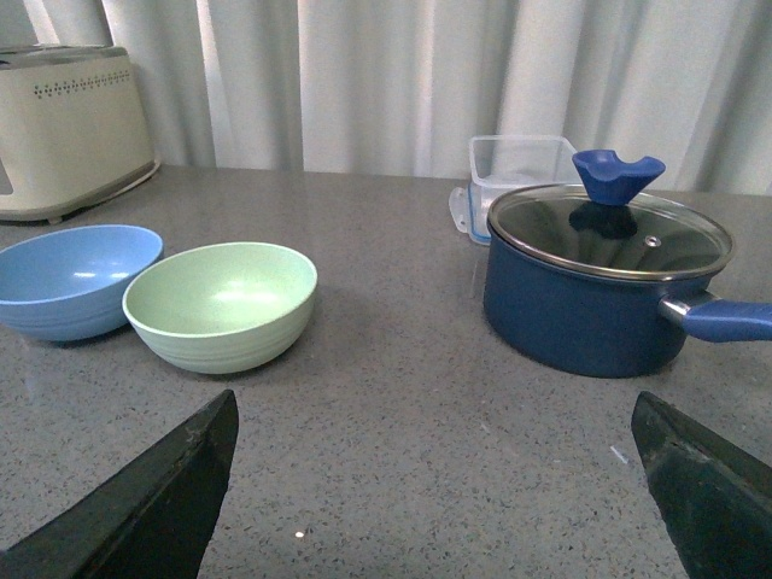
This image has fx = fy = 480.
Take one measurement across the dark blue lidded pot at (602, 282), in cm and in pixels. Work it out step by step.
True size ≈ 16.9 cm
Opposite edges: (584, 152), (646, 373)
Apparent size = √((646 − 584)² + (373 − 152)²) = 230 px
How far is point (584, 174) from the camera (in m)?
0.350
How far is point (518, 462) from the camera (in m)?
0.283
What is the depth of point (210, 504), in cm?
8.7
